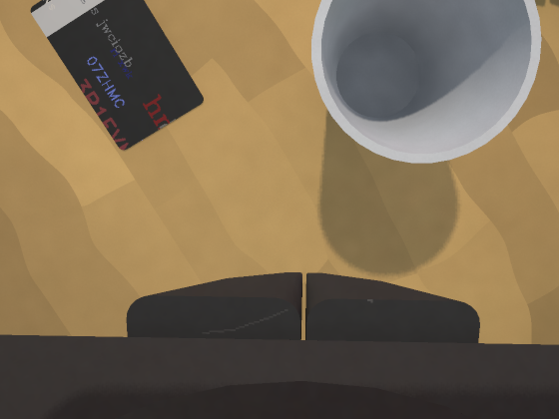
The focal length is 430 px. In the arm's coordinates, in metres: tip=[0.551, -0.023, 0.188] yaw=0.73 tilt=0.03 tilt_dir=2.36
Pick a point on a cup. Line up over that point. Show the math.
Cup: at (425, 47)
Going straight down, the gripper lands at: (306, 207)
Gap right in the image ≈ 0.056 m
Gap up in the image ≈ 0.084 m
Image right, in the arm's axes = (cos(yaw), sin(yaw)) = (cos(0.73), sin(0.73)) = (0.745, 0.667)
Image up, in the arm's axes = (-sin(yaw), cos(yaw)) = (-0.667, 0.745)
Move = gap right × image right + gap up × image up = 0.056 × (0.745, 0.667) + 0.084 × (-0.667, 0.745) = (-0.014, 0.100) m
Target = tip + move = (0.551, -0.023) + (-0.014, 0.100) = (0.537, 0.077) m
Length of the move = √((-0.014)² + 0.100²) = 0.101 m
Lined up to begin with (within 0.02 m)? 0.101 ≥ 0.02, so no
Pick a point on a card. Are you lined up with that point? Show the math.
Card: at (117, 53)
Going straight down, the gripper lands at: (306, 207)
Gap right in the image ≈ -0.101 m
Gap up in the image ≈ 0.080 m
Image right, in the arm's axes = (cos(yaw), sin(yaw)) = (cos(0.73), sin(0.73)) = (0.745, 0.667)
Image up, in the arm's axes = (-sin(yaw), cos(yaw)) = (-0.667, 0.745)
Move = gap right × image right + gap up × image up = -0.101 × (0.745, 0.667) + 0.080 × (-0.667, 0.745) = (-0.129, -0.008) m
Target = tip + move = (0.551, -0.023) + (-0.129, -0.008) = (0.422, -0.031) m
Length of the move = √((-0.129)² + (-0.008)²) = 0.129 m
Lined up (within 0.02 m)? 0.129 ≥ 0.02, so no
